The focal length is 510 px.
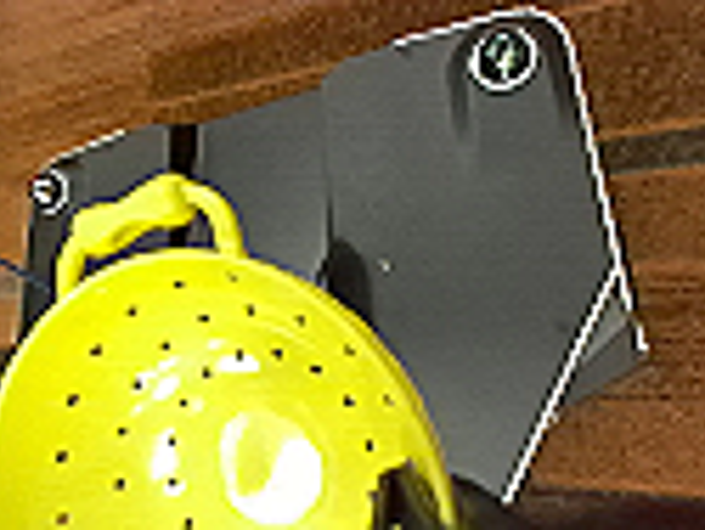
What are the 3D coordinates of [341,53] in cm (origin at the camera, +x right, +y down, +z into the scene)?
(-1.8, -33.4, 80.3)

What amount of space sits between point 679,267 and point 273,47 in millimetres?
680

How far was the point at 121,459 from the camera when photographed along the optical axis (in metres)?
0.141

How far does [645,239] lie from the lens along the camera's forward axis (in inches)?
24.42

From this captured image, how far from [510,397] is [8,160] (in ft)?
3.682

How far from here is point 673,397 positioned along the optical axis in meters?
0.599

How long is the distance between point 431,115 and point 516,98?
7.1 centimetres

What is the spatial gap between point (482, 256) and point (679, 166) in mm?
363

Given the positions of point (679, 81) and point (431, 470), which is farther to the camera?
point (679, 81)

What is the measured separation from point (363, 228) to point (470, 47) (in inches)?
7.13

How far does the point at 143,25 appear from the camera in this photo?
3.136 ft

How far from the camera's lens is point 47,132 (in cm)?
102.1

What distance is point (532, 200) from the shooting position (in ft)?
1.340

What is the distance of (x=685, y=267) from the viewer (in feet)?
1.987

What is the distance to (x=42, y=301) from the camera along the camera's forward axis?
2.031 feet

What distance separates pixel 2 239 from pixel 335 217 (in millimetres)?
905

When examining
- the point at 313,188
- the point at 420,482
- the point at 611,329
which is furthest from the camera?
the point at 313,188

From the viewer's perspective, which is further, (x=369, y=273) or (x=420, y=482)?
(x=369, y=273)

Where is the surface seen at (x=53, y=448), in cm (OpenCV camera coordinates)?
(-7.8, 4.8, 13.2)

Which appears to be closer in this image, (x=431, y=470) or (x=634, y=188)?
(x=431, y=470)

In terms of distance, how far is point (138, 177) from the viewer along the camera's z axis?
1.932 feet

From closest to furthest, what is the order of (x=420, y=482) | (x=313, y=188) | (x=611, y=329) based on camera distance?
1. (x=420, y=482)
2. (x=611, y=329)
3. (x=313, y=188)

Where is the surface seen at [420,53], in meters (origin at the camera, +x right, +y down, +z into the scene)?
(0.061, -0.191, 0.461)
